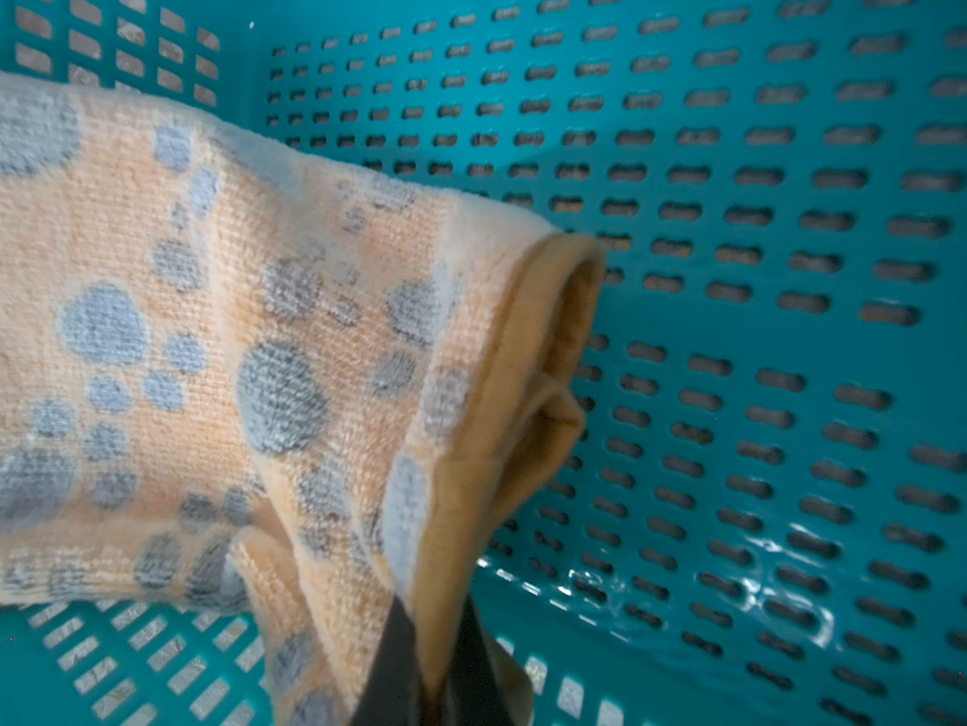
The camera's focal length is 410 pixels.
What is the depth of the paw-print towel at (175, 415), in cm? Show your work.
Actual size ≈ 14.8 cm
Edge pixels: (122, 597), (258, 136)
Size in pixels = √((258 − 122)² + (597 − 136)²) = 481 px
Depth = focal length × actual size / size in pixels = 410 × 14.8 / 481 = 12.6 cm
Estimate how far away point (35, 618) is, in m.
0.137
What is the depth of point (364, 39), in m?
0.169
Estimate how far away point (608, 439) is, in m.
0.136
